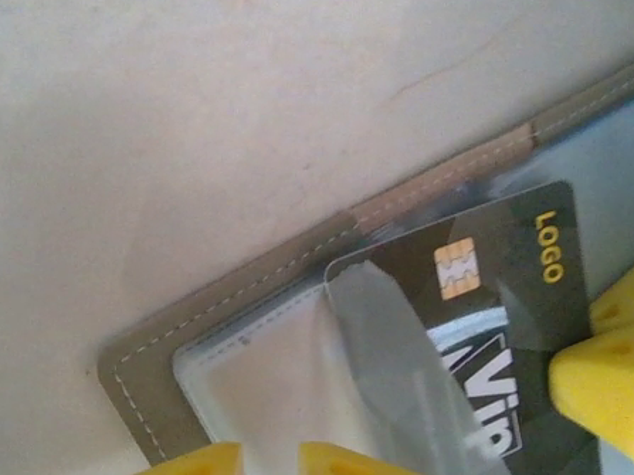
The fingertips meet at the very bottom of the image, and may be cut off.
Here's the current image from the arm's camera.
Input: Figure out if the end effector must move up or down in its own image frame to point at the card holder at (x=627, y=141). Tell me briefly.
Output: Up, in the camera frame.
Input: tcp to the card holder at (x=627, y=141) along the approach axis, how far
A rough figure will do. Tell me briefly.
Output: About 0.06 m, forward only.
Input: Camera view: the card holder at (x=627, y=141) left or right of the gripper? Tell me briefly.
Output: Right, as far as I can tell.
